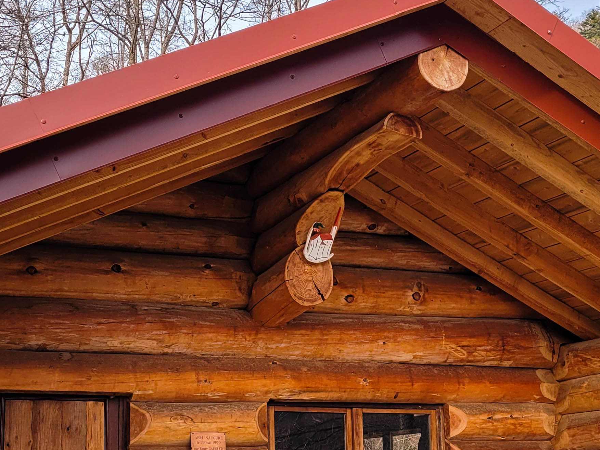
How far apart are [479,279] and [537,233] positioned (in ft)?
2.92

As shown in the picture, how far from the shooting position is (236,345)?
6.60 meters

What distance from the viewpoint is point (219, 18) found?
750 inches

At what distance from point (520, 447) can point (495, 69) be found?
358cm

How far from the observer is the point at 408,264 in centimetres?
750

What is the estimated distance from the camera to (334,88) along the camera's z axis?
17.9ft

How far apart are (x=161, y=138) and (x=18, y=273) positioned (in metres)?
2.00

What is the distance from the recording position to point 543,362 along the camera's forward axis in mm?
7758

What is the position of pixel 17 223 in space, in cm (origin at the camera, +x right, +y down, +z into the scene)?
(-169, -1, 490)

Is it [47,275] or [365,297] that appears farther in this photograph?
[365,297]

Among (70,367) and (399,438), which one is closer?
(70,367)

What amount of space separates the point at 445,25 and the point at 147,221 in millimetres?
2646

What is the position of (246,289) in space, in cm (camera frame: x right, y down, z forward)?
(-44, 53, 677)

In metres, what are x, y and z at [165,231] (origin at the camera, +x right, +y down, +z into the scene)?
(-1.07, 0.05, 6.60)

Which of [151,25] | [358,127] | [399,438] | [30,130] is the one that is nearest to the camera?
[30,130]

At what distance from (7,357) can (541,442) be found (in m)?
4.76

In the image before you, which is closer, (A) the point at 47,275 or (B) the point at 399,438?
(A) the point at 47,275

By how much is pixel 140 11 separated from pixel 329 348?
43.6 ft

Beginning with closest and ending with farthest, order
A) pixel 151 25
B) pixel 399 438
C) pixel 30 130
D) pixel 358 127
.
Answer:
pixel 30 130, pixel 358 127, pixel 399 438, pixel 151 25

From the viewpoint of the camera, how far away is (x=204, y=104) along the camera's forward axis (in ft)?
15.7

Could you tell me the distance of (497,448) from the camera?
737 cm

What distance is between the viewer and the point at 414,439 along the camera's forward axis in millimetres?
7230

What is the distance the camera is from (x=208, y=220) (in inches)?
270
